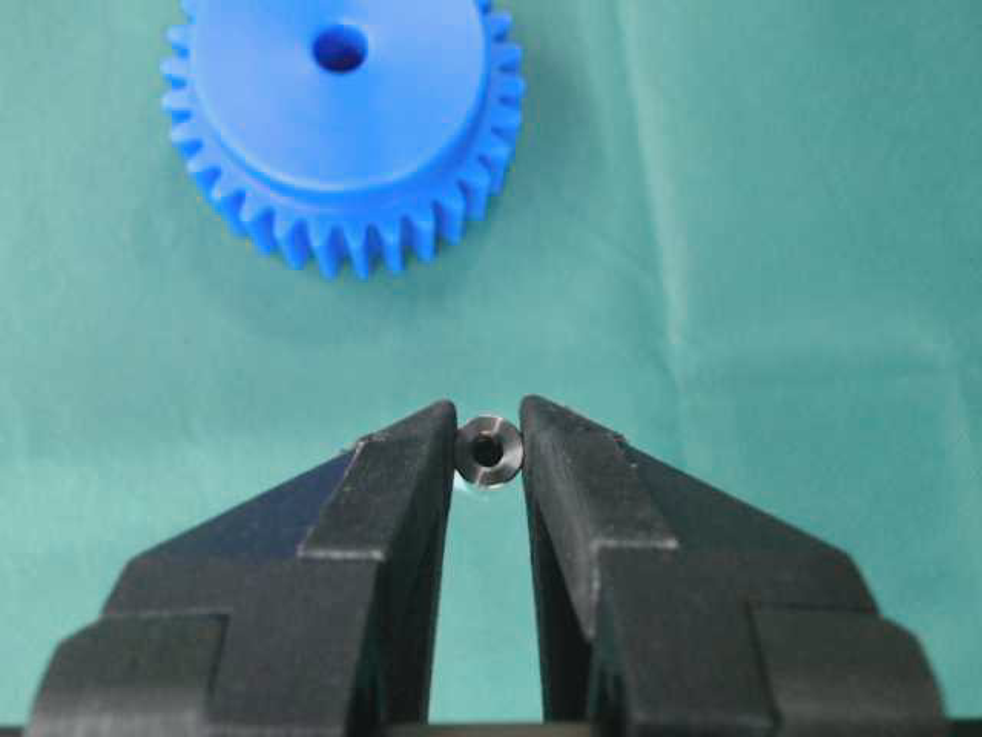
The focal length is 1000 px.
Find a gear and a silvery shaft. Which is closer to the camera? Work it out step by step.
Gear: pixel (341, 115), depth ≈ 22.9 cm
Silvery shaft: pixel (488, 449), depth ≈ 16.3 cm
Compare the depths: 16.3 < 22.9
Answer: silvery shaft
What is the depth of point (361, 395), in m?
0.256
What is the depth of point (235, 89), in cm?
22.8
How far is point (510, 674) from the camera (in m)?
0.249
